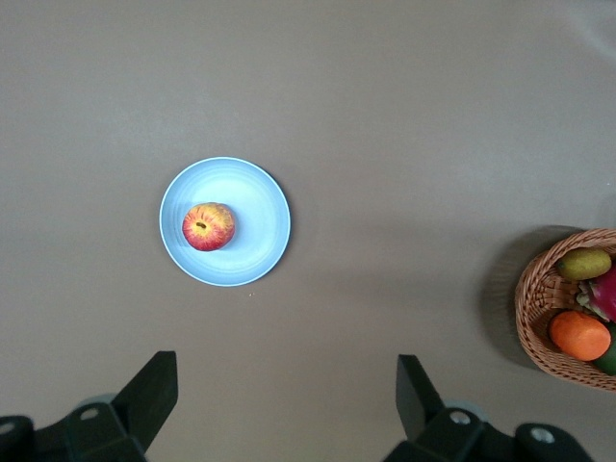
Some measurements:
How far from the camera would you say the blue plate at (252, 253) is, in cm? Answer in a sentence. Relative to the camera, the blue plate at (252, 253) sits at a depth of 59.2 cm.
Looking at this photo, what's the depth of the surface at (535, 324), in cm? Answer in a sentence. The depth of the surface at (535, 324) is 60.9 cm.
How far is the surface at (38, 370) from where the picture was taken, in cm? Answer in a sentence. The surface at (38, 370) is at a depth of 62.6 cm.
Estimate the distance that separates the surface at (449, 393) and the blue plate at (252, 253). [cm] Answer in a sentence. The surface at (449, 393) and the blue plate at (252, 253) sit about 41.7 cm from each other.
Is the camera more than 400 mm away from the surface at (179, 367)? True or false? true
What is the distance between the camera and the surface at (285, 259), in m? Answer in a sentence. Measured from the camera, the surface at (285, 259) is 0.604 m away.
